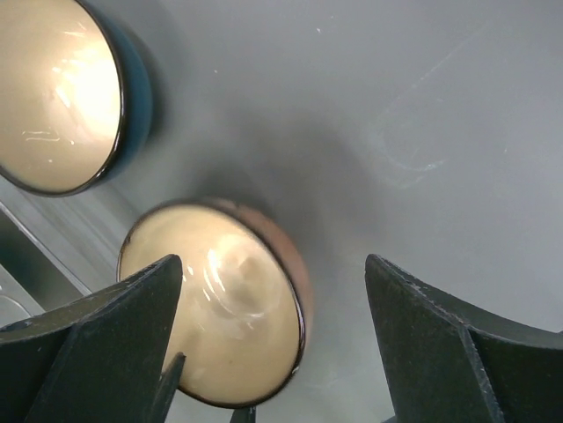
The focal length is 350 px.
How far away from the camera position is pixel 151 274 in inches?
4.52

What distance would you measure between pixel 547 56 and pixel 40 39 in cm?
29.7

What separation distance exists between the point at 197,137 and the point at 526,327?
226 mm

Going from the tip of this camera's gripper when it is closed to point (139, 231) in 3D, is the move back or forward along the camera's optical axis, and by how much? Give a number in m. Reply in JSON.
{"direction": "forward", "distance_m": 0.065}

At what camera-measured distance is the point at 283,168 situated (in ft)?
0.787

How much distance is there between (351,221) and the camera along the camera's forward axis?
235 mm

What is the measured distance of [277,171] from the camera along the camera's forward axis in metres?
0.241

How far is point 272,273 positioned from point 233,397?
8.1 centimetres

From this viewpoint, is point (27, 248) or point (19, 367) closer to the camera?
point (19, 367)

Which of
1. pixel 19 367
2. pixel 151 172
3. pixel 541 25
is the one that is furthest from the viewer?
pixel 151 172

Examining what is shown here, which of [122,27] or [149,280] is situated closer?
[149,280]

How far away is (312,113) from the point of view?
22.7 centimetres

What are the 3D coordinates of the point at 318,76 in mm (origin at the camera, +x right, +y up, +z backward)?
(24, 89, -221)

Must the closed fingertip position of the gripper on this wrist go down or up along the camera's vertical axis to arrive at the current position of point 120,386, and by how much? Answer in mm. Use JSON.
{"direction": "down", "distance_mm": 26}

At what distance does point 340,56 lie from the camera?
0.215 m

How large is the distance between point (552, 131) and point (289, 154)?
0.507 feet

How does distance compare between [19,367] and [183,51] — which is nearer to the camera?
[19,367]

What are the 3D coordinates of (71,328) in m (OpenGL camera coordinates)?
(-0.045, -0.024, -0.073)

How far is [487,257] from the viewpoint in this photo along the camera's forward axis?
0.712 feet

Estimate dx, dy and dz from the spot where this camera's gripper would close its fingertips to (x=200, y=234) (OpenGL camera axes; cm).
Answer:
(-5.1, 0.6, -8.4)

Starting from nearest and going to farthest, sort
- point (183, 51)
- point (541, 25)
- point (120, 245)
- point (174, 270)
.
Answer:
point (174, 270) → point (541, 25) → point (183, 51) → point (120, 245)

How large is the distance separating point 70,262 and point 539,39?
380mm

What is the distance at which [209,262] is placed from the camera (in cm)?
25.0

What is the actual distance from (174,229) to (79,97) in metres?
0.110

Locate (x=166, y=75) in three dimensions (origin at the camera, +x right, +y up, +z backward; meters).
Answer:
(-0.083, 0.100, -0.248)

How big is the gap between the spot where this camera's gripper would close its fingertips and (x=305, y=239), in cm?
10.0

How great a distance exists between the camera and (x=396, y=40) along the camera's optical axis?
20.5 cm
